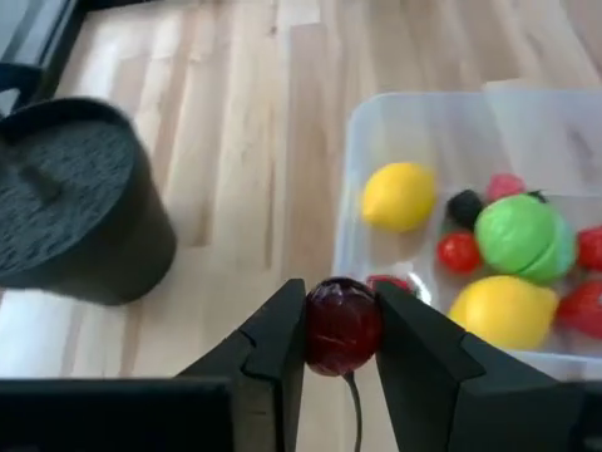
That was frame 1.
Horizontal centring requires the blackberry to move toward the left.
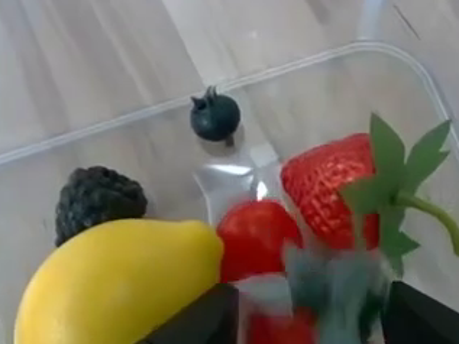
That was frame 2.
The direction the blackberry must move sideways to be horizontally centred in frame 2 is right.
